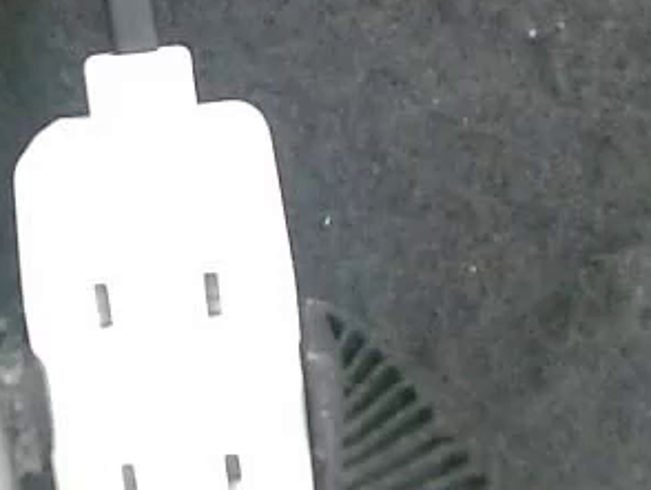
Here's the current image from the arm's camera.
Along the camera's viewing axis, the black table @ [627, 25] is 0.17 m out.
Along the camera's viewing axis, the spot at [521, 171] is 0.16 m out.
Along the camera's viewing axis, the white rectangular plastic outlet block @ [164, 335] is 0.12 m out.
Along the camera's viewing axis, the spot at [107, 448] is 0.12 m out.
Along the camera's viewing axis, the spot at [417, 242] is 0.16 m out.
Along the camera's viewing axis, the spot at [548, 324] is 0.17 m out.
